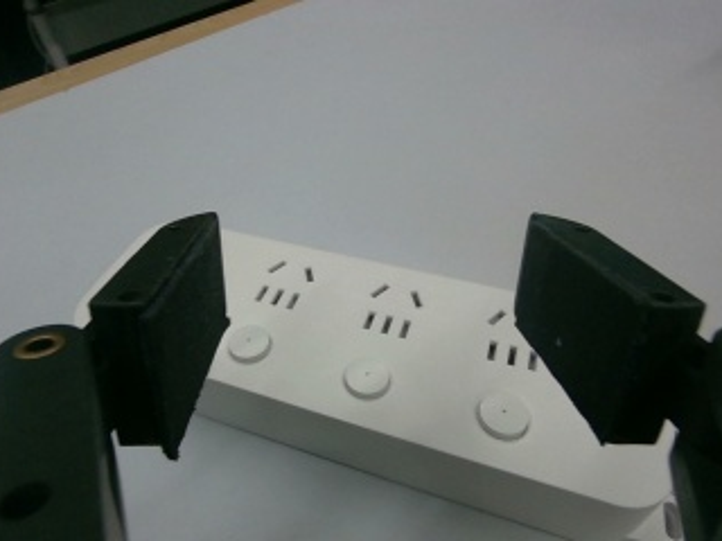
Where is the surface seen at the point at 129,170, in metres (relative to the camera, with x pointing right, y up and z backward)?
(-0.149, 0.065, -0.308)

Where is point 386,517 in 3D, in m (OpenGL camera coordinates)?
(0.008, -0.079, -0.157)

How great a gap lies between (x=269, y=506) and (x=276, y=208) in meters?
0.159

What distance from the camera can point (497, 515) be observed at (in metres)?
0.155

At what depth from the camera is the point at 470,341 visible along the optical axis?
16.8cm

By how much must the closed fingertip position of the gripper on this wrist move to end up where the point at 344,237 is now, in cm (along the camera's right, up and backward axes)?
(-0.9, 1.2, -14.4)

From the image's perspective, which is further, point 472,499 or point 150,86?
point 150,86

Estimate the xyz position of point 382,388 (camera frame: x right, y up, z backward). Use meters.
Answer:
(0.007, -0.037, -0.155)

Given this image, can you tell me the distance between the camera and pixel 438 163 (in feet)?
0.959

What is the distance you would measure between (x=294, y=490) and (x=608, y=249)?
12.6 centimetres

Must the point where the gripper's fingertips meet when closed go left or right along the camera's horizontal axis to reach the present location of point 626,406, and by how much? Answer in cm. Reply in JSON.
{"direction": "right", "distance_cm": 4.4}

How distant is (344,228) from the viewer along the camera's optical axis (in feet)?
0.840

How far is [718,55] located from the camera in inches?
14.42

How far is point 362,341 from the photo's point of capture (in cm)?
17.0

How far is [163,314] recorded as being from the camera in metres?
0.075

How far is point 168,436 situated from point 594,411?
0.241ft

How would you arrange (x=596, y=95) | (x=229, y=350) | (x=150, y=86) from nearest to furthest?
(x=229, y=350)
(x=596, y=95)
(x=150, y=86)

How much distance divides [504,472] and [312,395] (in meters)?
0.061

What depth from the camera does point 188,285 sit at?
3.38 inches

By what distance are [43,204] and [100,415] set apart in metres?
0.286

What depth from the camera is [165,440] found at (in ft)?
0.256

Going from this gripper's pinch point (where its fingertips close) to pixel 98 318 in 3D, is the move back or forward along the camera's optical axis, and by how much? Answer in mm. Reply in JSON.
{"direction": "back", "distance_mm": 36}

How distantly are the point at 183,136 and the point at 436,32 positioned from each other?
24.4cm

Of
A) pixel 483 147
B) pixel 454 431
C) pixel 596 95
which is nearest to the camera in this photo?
pixel 454 431

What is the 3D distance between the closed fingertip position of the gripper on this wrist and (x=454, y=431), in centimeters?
7.1

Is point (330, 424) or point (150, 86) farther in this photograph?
point (150, 86)

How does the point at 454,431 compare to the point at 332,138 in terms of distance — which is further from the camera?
the point at 332,138
